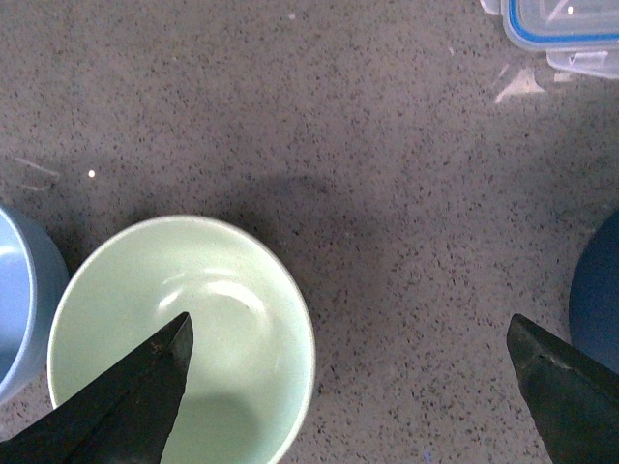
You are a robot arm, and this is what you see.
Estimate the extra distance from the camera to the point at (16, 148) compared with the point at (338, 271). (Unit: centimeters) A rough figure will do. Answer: 4cm
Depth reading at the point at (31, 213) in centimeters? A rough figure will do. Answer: 27cm
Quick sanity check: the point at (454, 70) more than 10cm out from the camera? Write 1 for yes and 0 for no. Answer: 1
